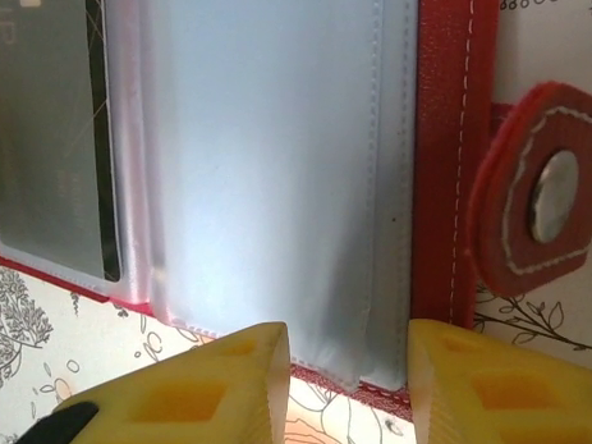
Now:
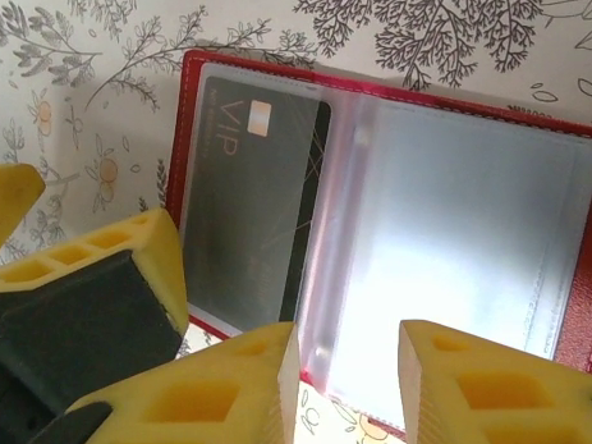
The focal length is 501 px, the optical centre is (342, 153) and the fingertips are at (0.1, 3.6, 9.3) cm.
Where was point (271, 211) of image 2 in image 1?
[65, 103]
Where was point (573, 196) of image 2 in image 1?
out of view
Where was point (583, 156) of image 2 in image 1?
out of view
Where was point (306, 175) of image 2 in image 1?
[89, 42]
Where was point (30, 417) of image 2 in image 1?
out of view
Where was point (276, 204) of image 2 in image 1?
[68, 91]
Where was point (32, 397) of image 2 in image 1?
out of view
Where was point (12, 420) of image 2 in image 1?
out of view
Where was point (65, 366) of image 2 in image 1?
out of view
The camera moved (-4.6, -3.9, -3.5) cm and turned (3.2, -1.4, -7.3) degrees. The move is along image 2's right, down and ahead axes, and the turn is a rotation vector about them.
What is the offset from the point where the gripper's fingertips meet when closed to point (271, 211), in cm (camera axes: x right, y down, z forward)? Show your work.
Same point in image 1: (65, 103)
Lens distortion: small
With the camera's turn undone = (65, 103) rotated by (-3.2, 1.4, 7.3) degrees = (89, 98)
Parallax in x = 89 - 271 = -182 px
Pixels from centre = 89 - 342 = -253 px
Depth = (focal length * move right - pixels from centre * move ahead) / parallax = (501 * (-4.6) - (-253) * (-3.5)) / (-182) = (-2304.6 - 885.5) / (-182) = -3190.1 / (-182) = 17.5 cm
Right of the camera = (x - centre x) * depth / focal length = (271 - 342) * 17.5 / 501 = -2.5 cm
Down from the camera = (y - centre y) * depth / focal length = (211 - 153) * 17.5 / 501 = 2.0 cm
Offset = (right, down, depth) - fingertips = (-2.5, 2.0, 17.5) - (0.1, 3.6, 9.3) = (-2.6, -1.6, 8.2) cm
Would the fingertips close on that exact spot? no
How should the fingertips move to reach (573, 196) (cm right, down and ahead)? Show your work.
Same point in image 1: out of view, so can't triangulate
Estimated depth ≈ 12.7 cm
Right of the camera = (x - centre x) * depth / focal length = (573 - 342) * 12.7 / 501 = 5.9 cm
Down from the camera = (y - centre y) * depth / focal length = (196 - 153) * 12.7 / 501 = 1.1 cm
Offset = (right, down, depth) - fingertips = (5.9, 1.1, 12.7) - (0.1, 3.6, 9.3) = (5.8, -2.5, 3.4) cm
Would the fingertips close on that exact spot? no
